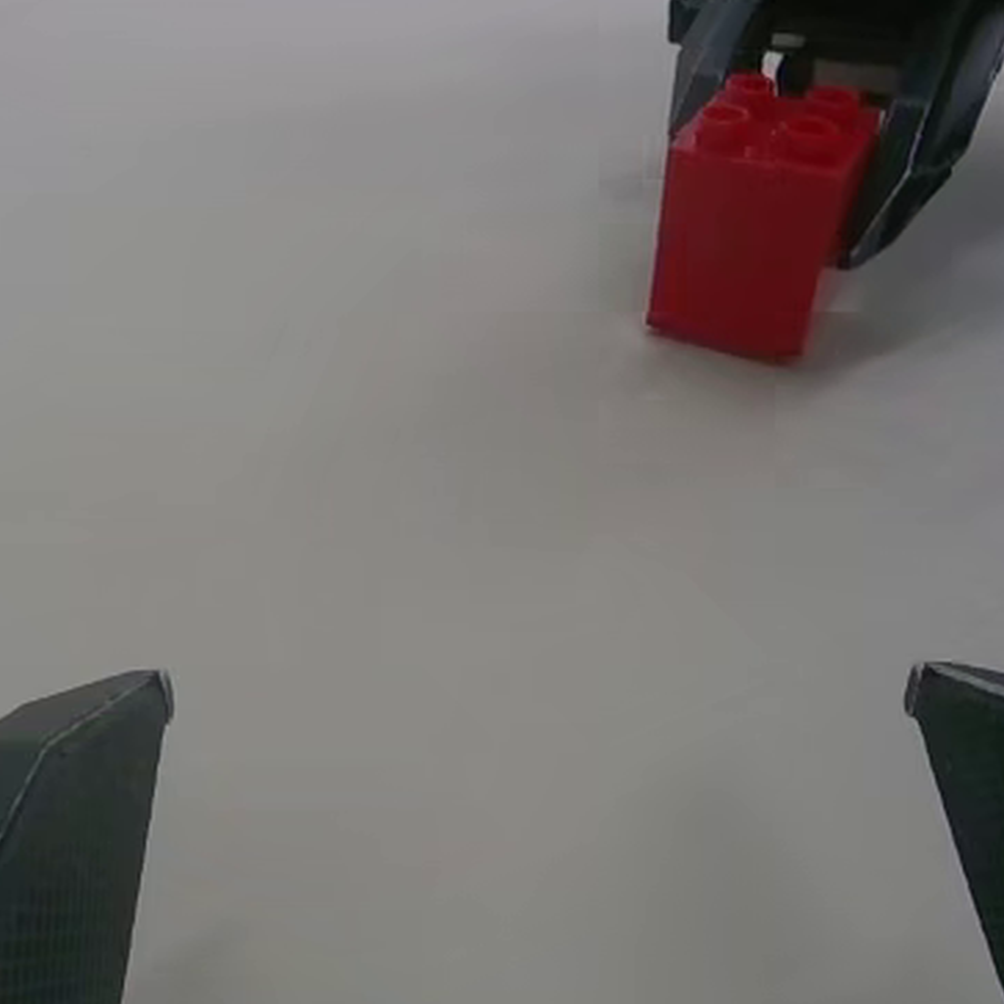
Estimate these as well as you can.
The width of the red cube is 3.3 cm.
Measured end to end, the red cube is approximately 4.8 cm.
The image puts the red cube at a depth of 19.7 cm.
